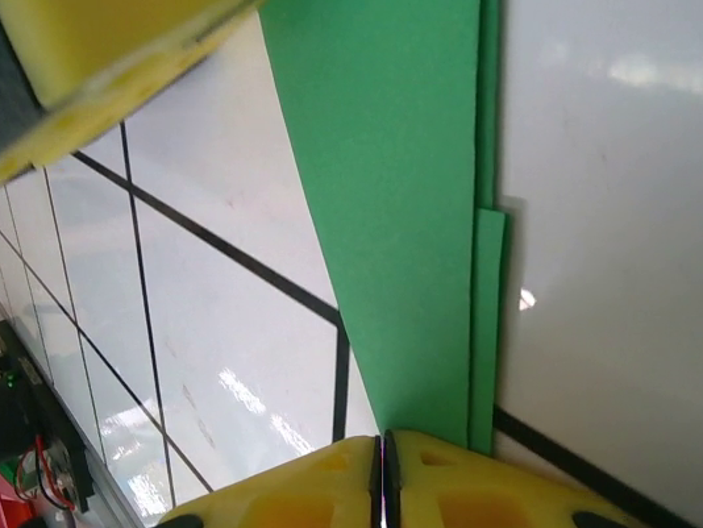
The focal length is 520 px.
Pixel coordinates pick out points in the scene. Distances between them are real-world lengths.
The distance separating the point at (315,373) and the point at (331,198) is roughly 0.042 metres.
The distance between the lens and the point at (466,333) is 0.076 metres.
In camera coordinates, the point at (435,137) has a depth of 0.071 metres.
